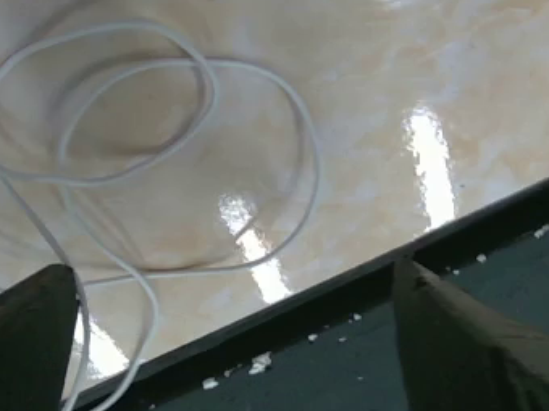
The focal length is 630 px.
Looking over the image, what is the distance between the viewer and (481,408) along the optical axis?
98mm

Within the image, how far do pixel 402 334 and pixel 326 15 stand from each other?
7.8 centimetres

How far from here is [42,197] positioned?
15.9cm

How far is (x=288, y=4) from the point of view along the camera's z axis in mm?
149

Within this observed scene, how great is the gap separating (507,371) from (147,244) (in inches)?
4.43

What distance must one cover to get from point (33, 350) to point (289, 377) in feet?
0.418

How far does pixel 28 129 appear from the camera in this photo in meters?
0.148

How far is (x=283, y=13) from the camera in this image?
0.494 ft

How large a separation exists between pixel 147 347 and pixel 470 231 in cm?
11.3

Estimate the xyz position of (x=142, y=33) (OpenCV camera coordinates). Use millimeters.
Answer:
(-30, -40, 143)

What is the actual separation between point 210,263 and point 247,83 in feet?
0.191

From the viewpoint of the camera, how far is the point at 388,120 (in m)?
0.178

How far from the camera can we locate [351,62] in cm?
16.4

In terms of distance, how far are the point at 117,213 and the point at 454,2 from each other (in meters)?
0.104

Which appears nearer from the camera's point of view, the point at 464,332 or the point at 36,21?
the point at 464,332

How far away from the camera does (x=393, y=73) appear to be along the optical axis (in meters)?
0.170

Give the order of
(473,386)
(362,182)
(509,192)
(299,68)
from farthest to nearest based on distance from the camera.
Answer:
(509,192) → (362,182) → (299,68) → (473,386)

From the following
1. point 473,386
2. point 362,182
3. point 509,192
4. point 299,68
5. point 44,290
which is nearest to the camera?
point 473,386

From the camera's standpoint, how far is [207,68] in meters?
0.153

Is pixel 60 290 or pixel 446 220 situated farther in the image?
pixel 446 220

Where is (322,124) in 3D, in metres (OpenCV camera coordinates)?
(0.013, -0.022, 0.172)

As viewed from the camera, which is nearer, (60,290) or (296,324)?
(60,290)

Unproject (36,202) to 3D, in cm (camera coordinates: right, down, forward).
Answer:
(-6.2, -0.1, 16.0)
